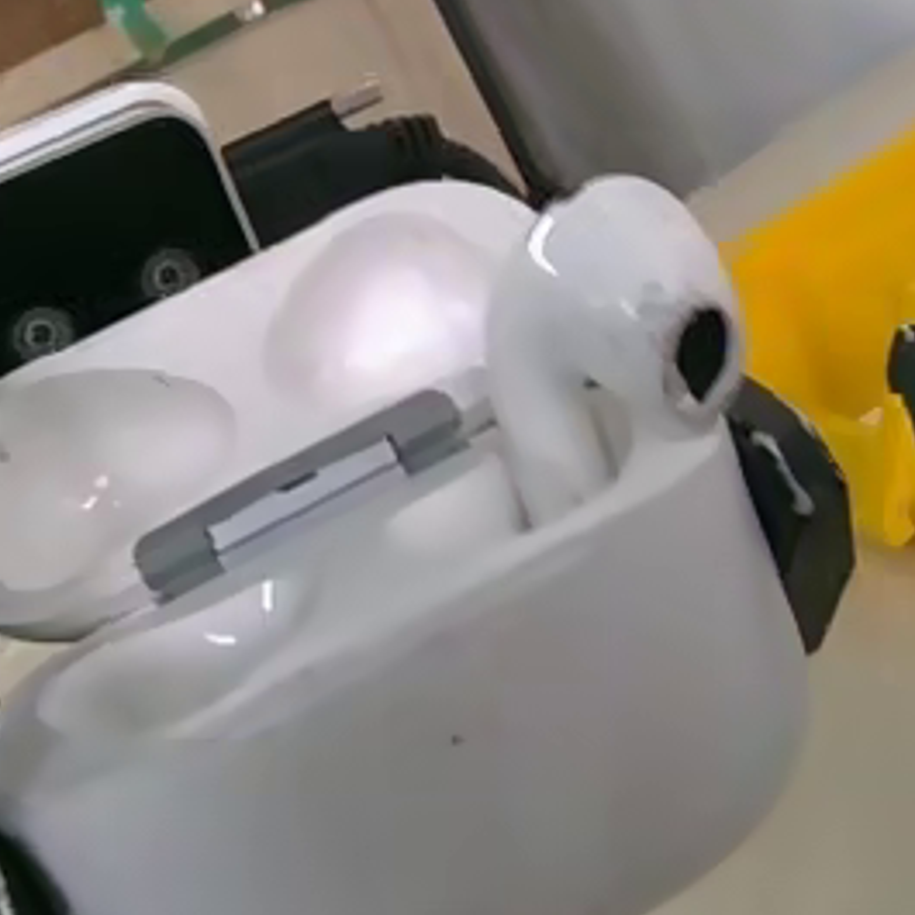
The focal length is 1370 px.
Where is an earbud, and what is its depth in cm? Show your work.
Location: (612, 298)
Edge pixels: (493, 399), (721, 261)
Apparent span = sqrt((721 - 493)^2 + (399 - 261)^2) = 267 px
Real span: about 1.8 cm
Distance = focal length * real span / apparent span = 1370 * 1.8 / 267 = 9.2 cm
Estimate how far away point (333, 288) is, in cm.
11.9
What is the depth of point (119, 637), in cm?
9.8
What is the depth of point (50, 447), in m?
0.112
